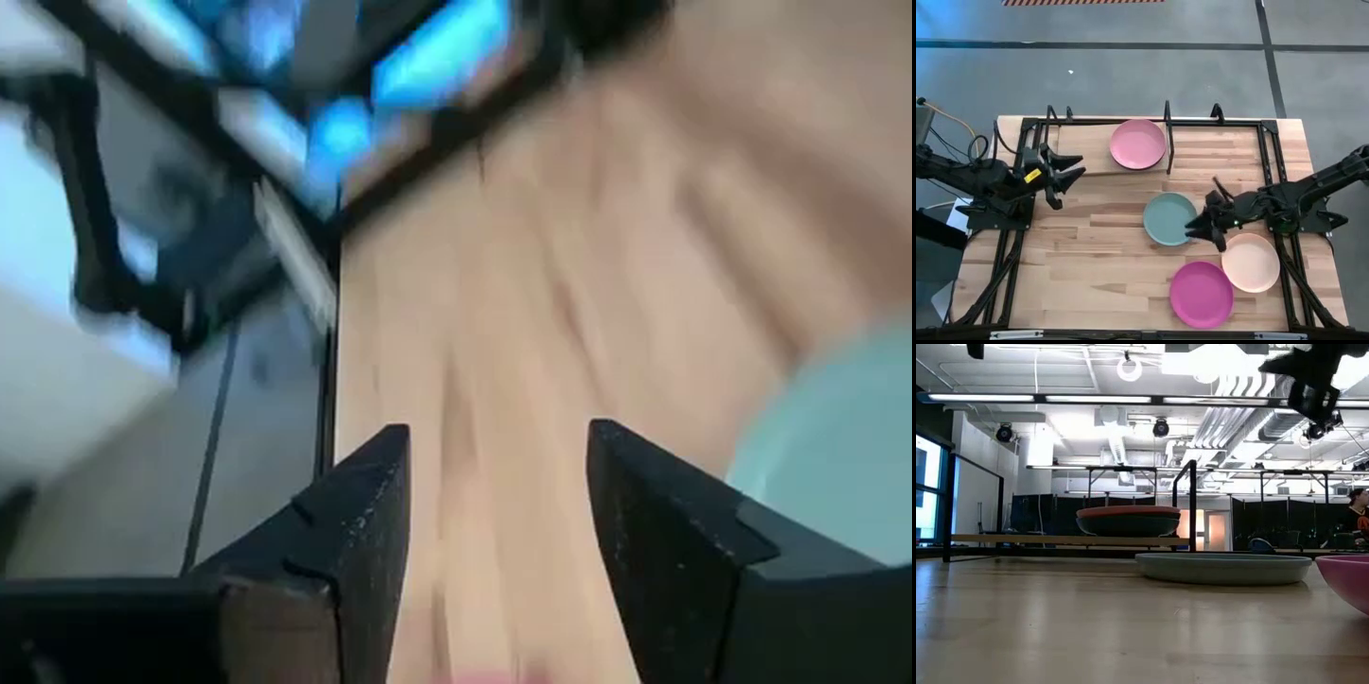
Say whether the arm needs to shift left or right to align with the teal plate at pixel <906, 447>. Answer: right
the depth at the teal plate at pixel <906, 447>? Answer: approximately 10.0 in
